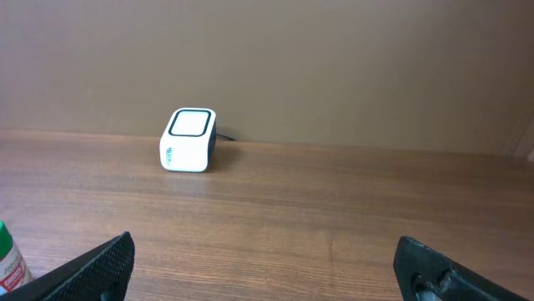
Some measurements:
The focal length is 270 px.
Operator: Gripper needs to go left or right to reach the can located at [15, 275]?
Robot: Left
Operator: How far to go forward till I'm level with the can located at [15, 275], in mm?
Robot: 101 millimetres
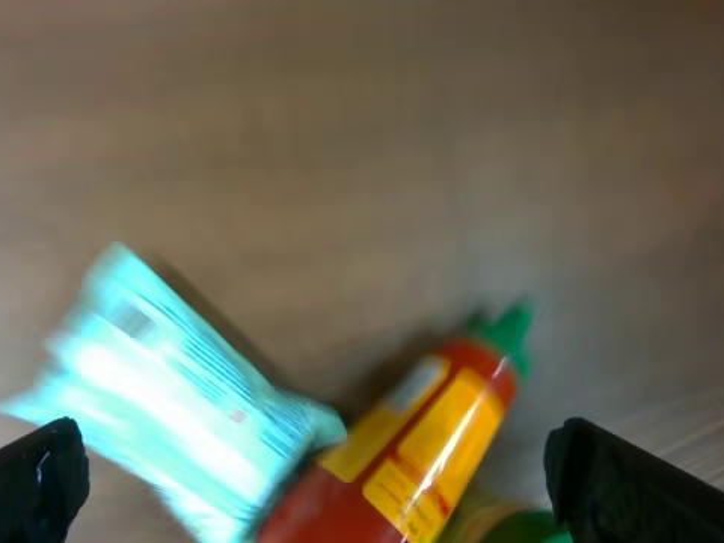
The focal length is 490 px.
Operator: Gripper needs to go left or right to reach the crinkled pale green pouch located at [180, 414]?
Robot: Left
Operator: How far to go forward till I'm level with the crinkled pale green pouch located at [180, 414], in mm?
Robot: 79 millimetres
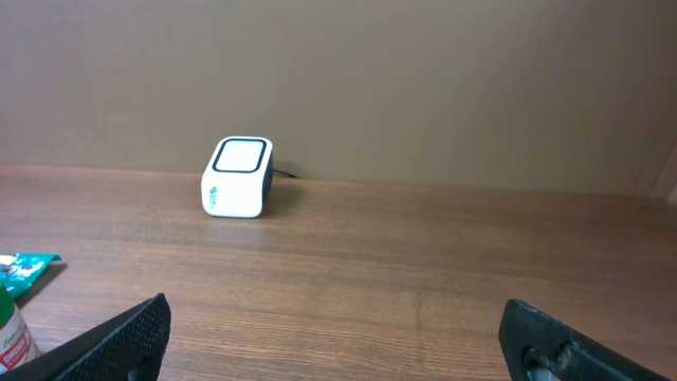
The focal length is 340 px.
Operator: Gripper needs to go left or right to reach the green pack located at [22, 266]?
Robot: Left
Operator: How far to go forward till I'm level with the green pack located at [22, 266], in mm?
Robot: 227 millimetres
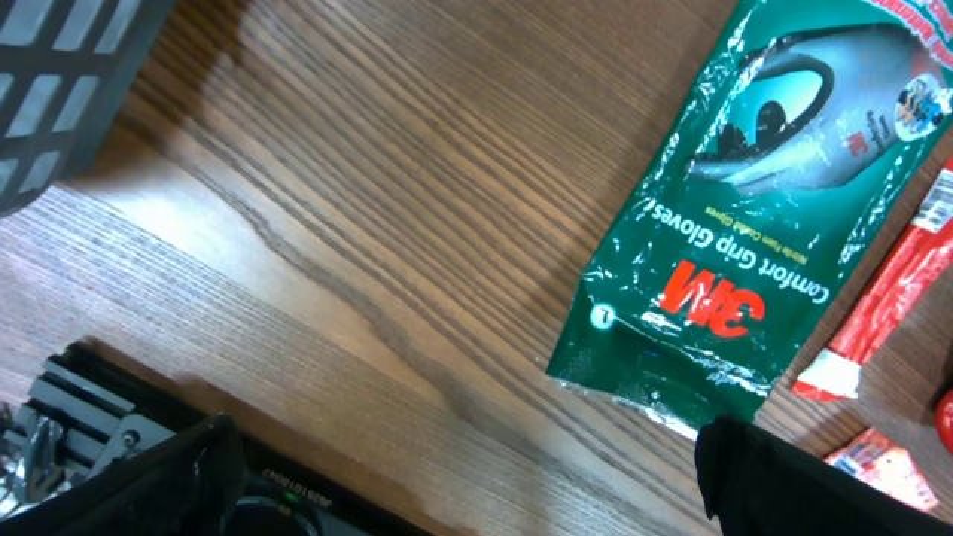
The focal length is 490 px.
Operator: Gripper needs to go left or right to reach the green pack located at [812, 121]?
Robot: Right
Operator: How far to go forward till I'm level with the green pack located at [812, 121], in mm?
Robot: 173 millimetres
